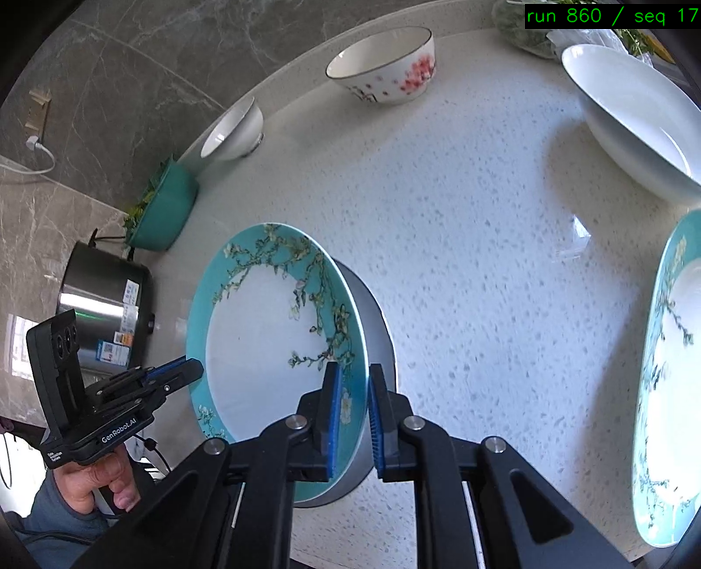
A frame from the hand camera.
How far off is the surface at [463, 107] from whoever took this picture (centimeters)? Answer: 16.8 cm.
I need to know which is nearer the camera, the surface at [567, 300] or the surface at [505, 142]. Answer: The surface at [567, 300].
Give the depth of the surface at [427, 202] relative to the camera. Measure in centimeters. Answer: 16.8 cm.
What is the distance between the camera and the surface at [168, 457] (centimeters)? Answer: 28.7 cm.
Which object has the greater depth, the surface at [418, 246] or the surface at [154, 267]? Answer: The surface at [154, 267].
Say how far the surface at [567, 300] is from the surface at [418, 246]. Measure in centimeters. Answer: 10.0 cm.
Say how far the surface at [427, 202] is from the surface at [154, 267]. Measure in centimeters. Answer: 54.6 cm.
